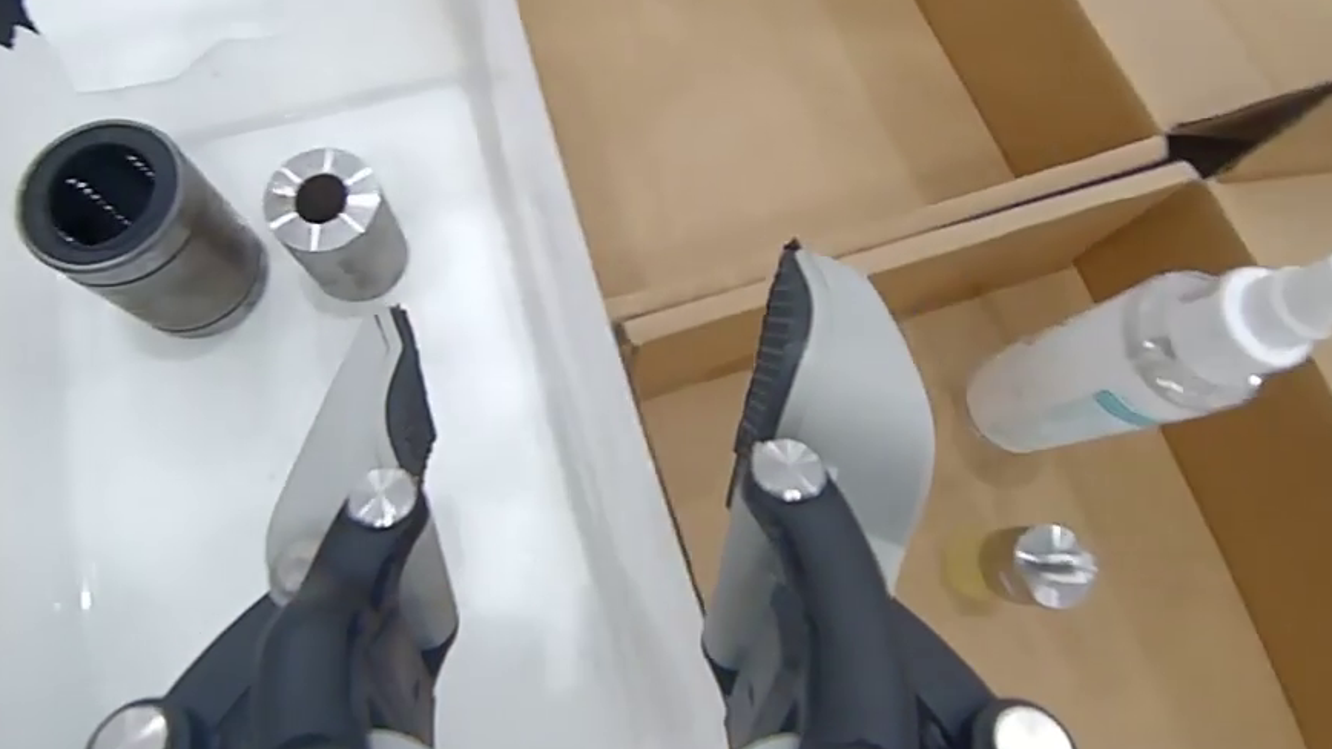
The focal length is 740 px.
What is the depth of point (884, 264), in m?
0.226
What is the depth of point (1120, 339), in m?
0.199
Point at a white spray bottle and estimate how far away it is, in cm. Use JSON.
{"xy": [1159, 366], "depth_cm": 18.9}
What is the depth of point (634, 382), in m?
0.249
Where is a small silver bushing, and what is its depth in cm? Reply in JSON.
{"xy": [330, 217], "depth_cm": 25.4}
